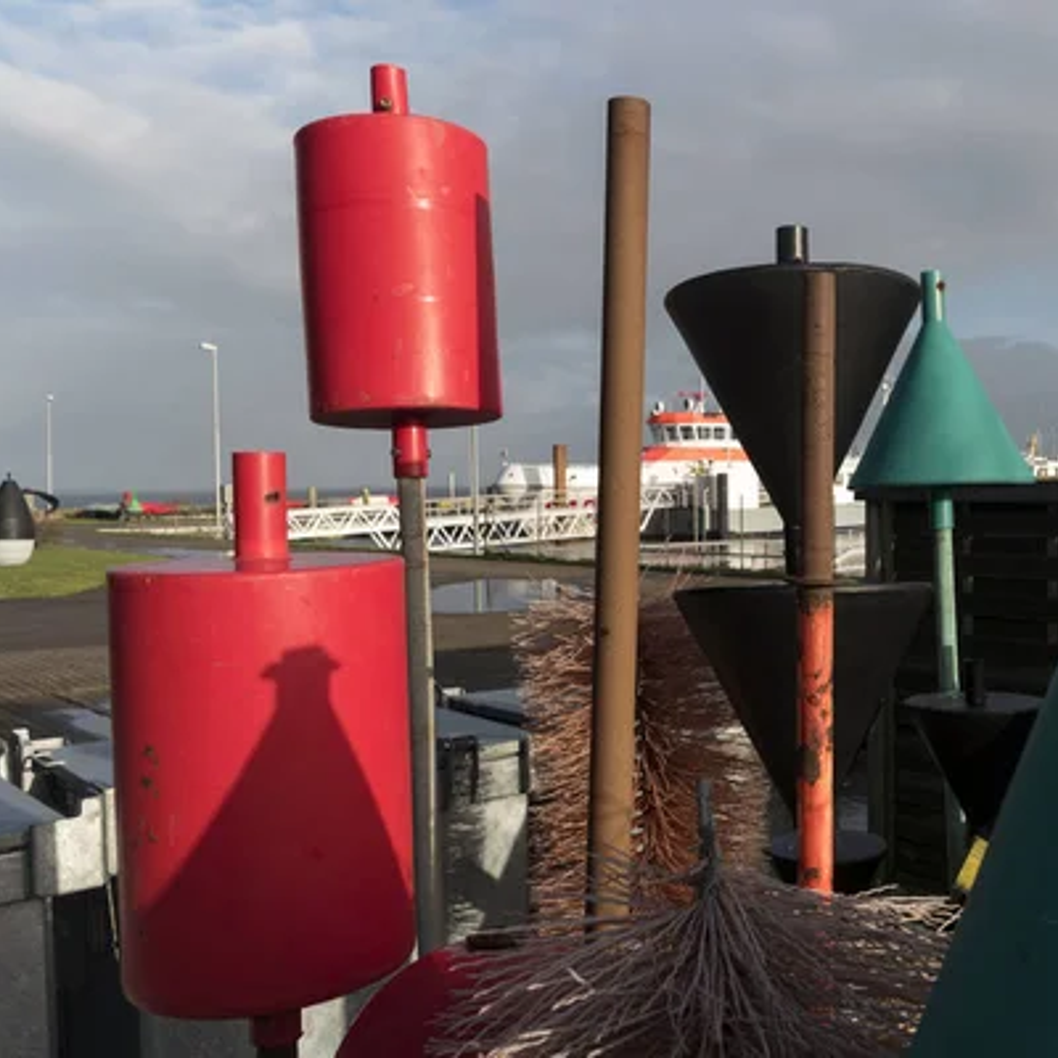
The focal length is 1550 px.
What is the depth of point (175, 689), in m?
3.27
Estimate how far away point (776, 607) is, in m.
3.56
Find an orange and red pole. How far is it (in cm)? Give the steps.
Position in the image: (818, 583)
Endpoints: (818, 271), (818, 890)
Size in pixels = 890 - 271 = 619 px
Actual size ≈ 140.4 cm
Distance = focal length · actual size / size in pixels = 1550 · 140.4 / 619 = 351.6 cm
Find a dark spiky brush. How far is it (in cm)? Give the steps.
Position in the image: (659, 752)
Endpoints: (577, 591), (673, 871)
Size in pixels = √((673 - 577)² + (871 - 591)²) = 296 px
Actual size ≈ 83.1 cm
Distance = focal length · actual size / size in pixels = 1550 · 83.1 / 296 = 435.2 cm
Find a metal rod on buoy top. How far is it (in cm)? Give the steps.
Position in the image: (617, 501)
Endpoints: (609, 913), (625, 96)
Size in pixels = √((625 - 609)² + (913 - 96)²) = 817 px
Actual size ≈ 187.2 cm
Distance = focal length · actual size / size in pixels = 1550 · 187.2 / 817 = 355.2 cm
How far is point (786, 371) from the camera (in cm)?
360.2
